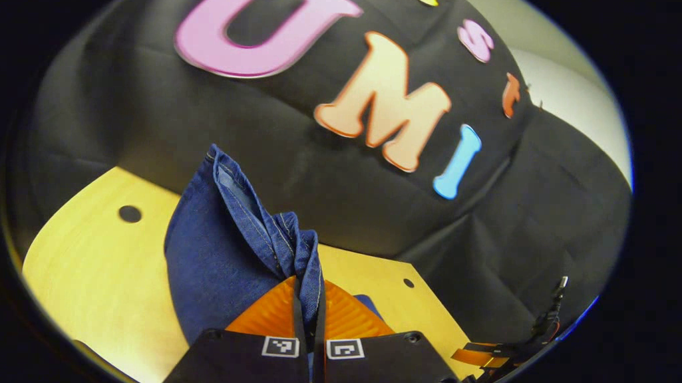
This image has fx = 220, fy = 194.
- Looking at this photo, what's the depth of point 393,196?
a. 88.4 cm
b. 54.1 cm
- b
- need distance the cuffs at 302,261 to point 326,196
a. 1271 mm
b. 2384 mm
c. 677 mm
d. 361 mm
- d
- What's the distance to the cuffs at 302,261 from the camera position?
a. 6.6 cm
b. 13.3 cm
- b
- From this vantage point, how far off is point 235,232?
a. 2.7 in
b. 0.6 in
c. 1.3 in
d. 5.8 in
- d
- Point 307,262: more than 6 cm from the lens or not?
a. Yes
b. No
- a
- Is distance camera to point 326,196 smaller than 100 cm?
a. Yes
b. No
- a
